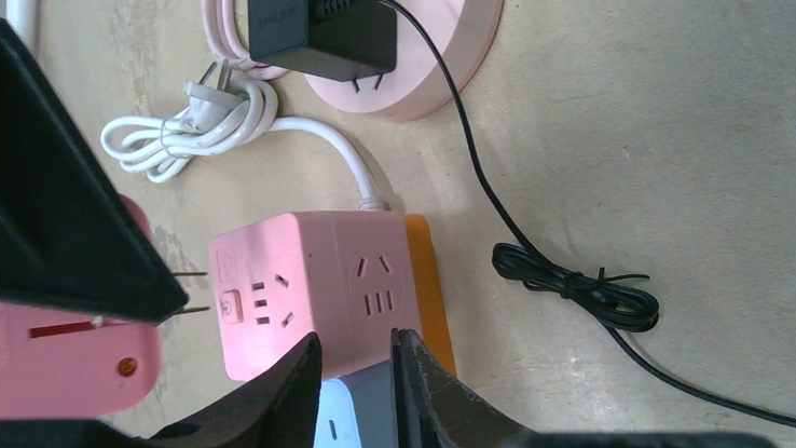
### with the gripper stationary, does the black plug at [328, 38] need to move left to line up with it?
no

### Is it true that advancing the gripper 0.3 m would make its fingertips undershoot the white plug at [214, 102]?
no

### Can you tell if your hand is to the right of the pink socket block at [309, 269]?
yes

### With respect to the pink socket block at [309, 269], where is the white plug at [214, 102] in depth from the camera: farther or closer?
farther

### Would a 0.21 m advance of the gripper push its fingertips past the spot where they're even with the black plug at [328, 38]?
yes

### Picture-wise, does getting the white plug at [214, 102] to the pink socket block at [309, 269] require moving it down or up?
down

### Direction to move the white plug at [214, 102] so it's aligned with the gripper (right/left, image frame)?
right

